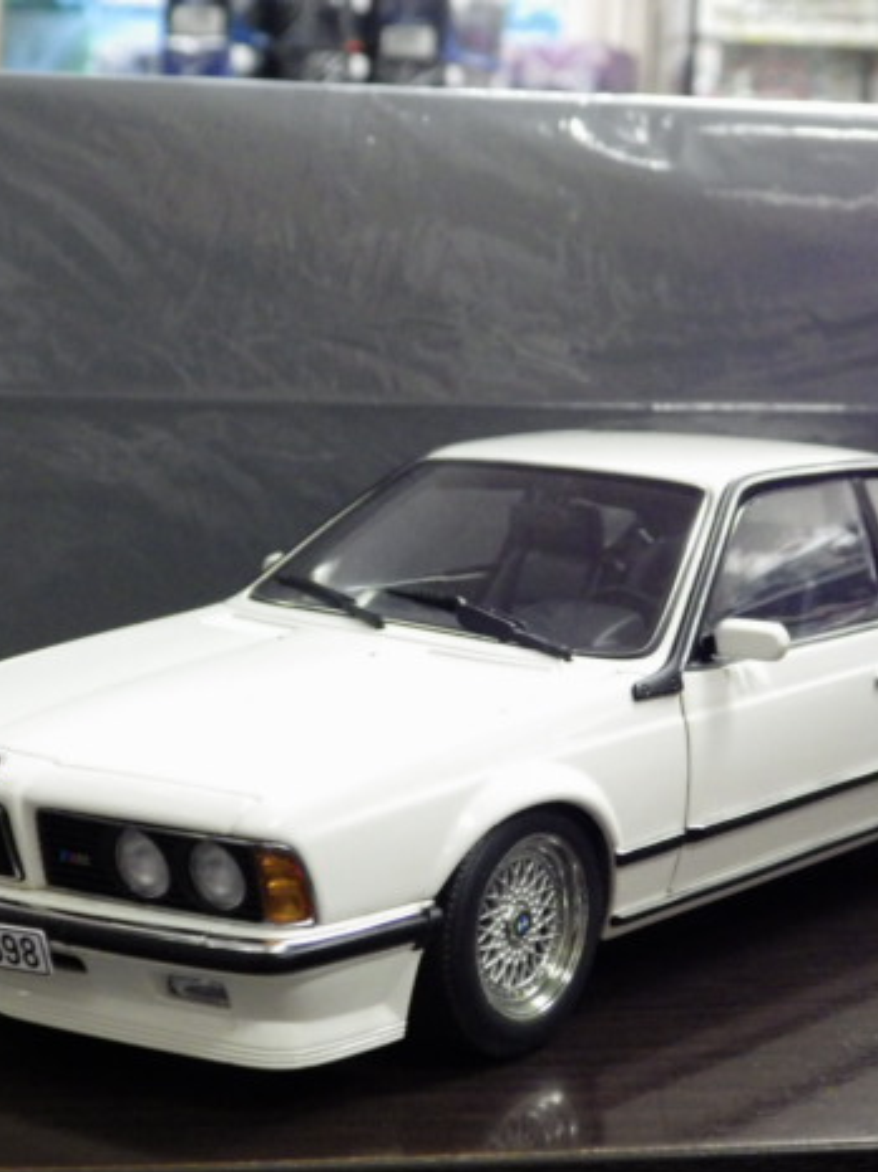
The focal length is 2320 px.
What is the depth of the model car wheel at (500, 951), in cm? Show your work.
Edge pixels: (553, 810), (479, 1061)
Physical span ≈ 3.5 cm
Span in the image = sqrt((553 - 479)^2 + (1061 - 810)^2) = 262 px
Depth = focal length * physical span / span in the image = 2320 * 3.5 / 262 = 31.0 cm
